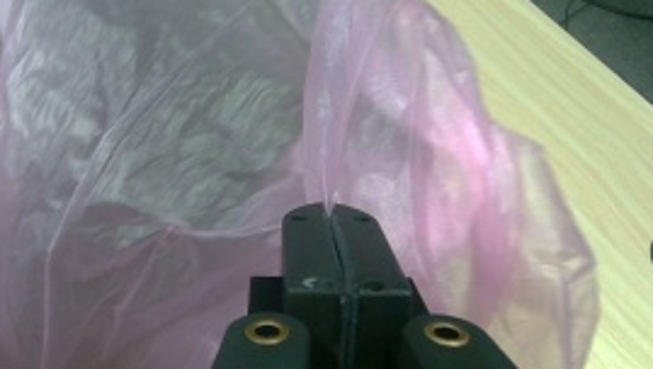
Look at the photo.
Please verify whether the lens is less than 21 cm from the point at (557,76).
Nope

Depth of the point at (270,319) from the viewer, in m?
0.073 m

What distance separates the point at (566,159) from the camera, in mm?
398 mm

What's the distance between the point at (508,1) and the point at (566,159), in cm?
16.8 cm

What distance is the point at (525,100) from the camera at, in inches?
16.8 in

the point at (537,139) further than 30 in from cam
Nope

